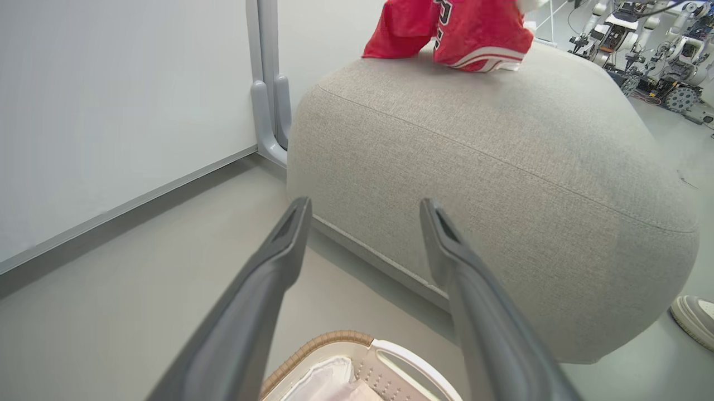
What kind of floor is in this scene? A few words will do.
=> A smooth, plain grey floor
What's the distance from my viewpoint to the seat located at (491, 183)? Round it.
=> ~31 cm
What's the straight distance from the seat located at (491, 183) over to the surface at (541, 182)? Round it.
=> ~5 cm
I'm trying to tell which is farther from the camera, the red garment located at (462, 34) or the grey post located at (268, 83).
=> The grey post
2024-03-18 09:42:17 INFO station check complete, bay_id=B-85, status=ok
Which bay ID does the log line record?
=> Bay B-85
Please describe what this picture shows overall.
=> Two dark gripper fingers reach into view above a light basket with some pale fabric in it. Behind them is a large, rounded grey upholstered seat with a red item with white markings on top, next to a pale panel. Robotic equipment with wheels is visible in the background at the upper right.
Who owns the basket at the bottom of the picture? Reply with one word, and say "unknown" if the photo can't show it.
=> Unknown
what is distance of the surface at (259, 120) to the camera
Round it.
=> ~67 cm
